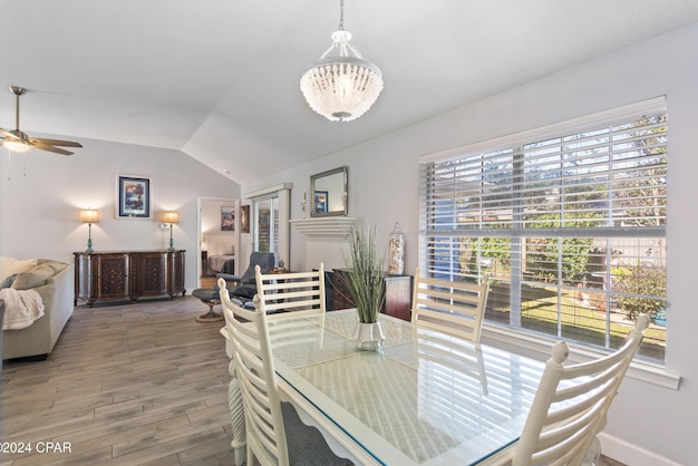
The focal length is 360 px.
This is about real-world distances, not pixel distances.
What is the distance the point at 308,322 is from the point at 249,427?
69 centimetres

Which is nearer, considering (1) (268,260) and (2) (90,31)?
(2) (90,31)

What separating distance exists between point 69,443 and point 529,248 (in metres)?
3.11

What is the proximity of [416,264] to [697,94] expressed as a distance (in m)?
2.11

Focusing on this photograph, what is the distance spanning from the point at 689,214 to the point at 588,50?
104 centimetres

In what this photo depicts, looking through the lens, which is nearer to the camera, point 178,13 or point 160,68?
point 178,13

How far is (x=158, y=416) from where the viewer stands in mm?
2381

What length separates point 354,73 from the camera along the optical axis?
157cm

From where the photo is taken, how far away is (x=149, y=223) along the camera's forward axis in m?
6.53

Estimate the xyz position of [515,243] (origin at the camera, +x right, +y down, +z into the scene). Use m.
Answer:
(1.19, 0.08, 2.55)

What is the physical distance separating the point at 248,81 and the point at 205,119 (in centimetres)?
164

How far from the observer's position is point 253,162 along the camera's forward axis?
5.92 m

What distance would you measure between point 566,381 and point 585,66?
1.85 metres

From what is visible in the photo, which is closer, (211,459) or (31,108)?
(211,459)

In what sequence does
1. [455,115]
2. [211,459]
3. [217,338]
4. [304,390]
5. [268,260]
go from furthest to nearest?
[268,260] > [217,338] > [455,115] > [211,459] > [304,390]

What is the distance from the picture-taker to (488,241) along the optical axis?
2744 mm

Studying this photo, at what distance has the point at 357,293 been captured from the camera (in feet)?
5.22

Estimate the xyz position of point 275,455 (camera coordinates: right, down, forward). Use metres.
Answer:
(-0.25, 0.75, 1.21)

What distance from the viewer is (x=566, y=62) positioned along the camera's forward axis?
2165 millimetres

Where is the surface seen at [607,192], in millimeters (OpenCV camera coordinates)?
(1498, -237, 2070)

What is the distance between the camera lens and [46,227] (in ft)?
18.8

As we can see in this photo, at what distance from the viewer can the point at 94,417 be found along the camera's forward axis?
92.8 inches

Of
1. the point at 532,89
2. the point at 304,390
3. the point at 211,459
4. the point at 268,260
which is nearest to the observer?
the point at 304,390
